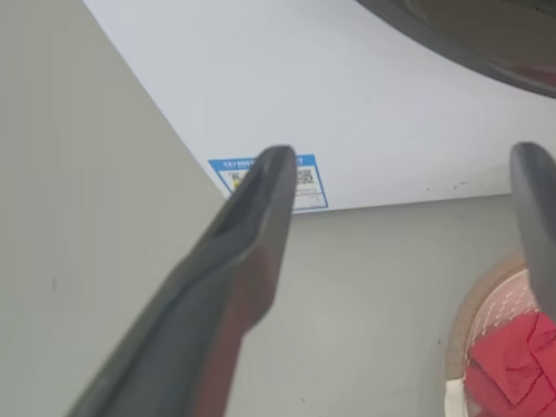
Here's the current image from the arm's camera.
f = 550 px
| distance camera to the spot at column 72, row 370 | 0.512 m |
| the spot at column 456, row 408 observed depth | 0.284 m |
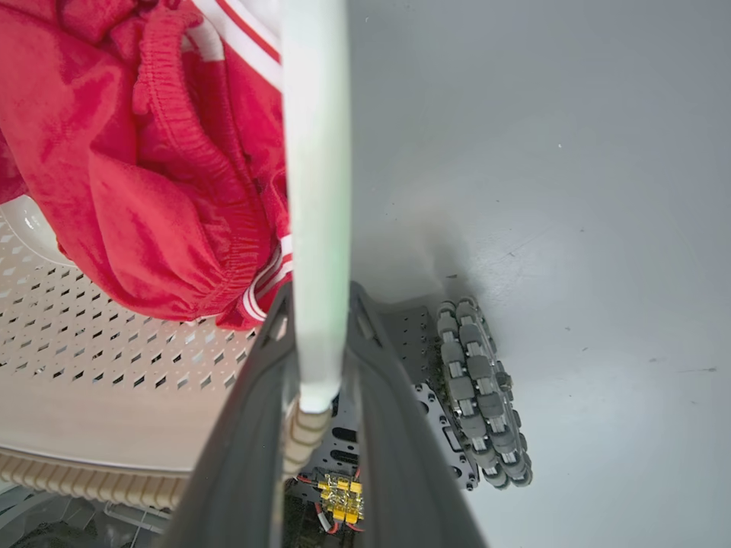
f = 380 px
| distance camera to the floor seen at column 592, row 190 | 0.206 m |
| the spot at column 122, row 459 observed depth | 0.138 m |
